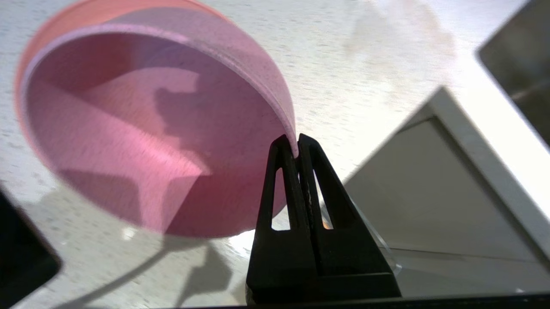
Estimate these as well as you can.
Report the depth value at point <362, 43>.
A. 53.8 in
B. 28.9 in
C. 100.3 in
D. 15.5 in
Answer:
D. 15.5 in
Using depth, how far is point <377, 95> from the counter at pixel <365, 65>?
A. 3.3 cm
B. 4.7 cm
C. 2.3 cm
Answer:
B. 4.7 cm
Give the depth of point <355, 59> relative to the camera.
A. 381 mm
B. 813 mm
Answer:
A. 381 mm
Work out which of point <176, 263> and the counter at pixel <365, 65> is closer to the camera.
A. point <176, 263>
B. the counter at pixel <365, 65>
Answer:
A. point <176, 263>
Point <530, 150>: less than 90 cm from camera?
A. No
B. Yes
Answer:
B. Yes
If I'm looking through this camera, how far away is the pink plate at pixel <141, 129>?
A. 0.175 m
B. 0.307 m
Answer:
A. 0.175 m
